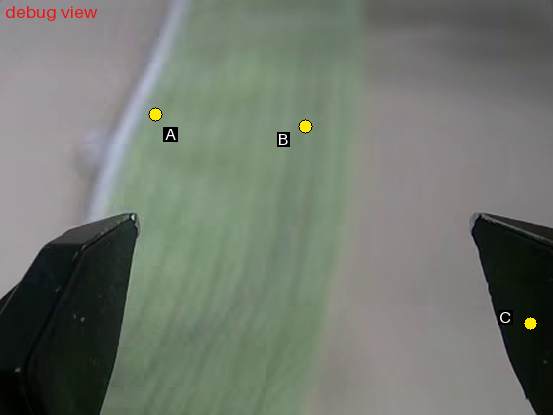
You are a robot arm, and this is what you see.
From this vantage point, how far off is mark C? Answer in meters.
Roughly 0.084 m.
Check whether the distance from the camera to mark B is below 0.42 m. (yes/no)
Yes.
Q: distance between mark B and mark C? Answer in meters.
Roughly 0.182 m.
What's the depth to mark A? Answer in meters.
Roughly 0.257 m.
